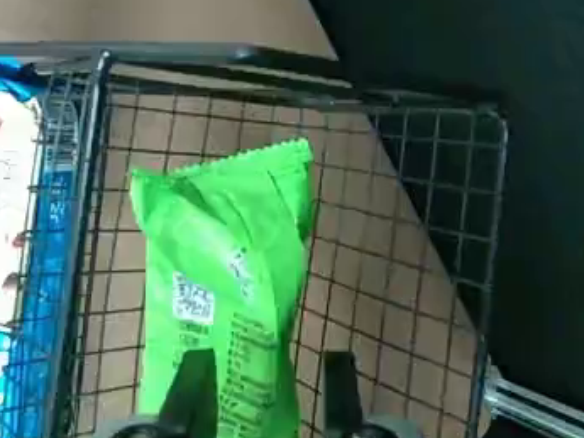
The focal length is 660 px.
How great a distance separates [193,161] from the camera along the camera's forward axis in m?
0.611

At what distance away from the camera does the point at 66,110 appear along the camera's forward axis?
13.15 inches

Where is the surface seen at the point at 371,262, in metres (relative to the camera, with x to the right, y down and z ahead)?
(0.093, 0.050, 0.774)

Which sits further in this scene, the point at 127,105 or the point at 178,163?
the point at 178,163

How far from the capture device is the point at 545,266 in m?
0.712

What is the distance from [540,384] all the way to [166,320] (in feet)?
2.650

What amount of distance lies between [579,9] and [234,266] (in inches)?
15.52

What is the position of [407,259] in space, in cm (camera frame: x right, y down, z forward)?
(14.2, 4.8, 81.1)

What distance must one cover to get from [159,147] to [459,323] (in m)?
0.505

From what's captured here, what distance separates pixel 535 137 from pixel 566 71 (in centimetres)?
9.1

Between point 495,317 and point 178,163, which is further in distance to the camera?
point 495,317

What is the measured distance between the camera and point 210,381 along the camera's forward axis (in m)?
0.141

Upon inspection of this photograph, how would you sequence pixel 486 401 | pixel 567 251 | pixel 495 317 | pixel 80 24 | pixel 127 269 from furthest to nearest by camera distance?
pixel 486 401
pixel 495 317
pixel 567 251
pixel 127 269
pixel 80 24

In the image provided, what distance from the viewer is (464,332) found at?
2.975 feet

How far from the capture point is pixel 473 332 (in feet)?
3.010

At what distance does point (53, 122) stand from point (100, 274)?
10.37 inches

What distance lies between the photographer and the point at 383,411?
0.820 metres

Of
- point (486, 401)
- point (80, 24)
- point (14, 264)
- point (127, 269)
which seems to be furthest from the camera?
point (486, 401)

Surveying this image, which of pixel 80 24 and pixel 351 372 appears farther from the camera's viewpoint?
pixel 80 24

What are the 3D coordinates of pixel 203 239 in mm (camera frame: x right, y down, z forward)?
(-25, 5, 188)

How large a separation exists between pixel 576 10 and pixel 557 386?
565 mm

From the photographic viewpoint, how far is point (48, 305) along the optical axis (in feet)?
1.107

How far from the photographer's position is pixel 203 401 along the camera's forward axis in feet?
0.444
